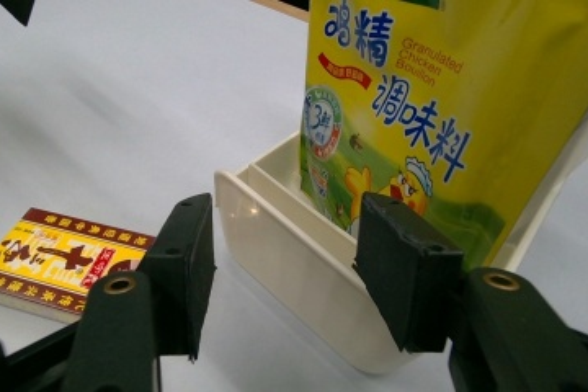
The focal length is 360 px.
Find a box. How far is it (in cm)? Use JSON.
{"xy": [57, 258], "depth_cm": 21.3}
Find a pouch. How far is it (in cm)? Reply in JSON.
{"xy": [432, 115], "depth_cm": 12.9}
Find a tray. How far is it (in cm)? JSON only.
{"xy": [294, 270], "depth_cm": 16.9}
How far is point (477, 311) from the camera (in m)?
0.062
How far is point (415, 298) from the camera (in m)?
0.073
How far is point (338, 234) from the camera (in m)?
0.184
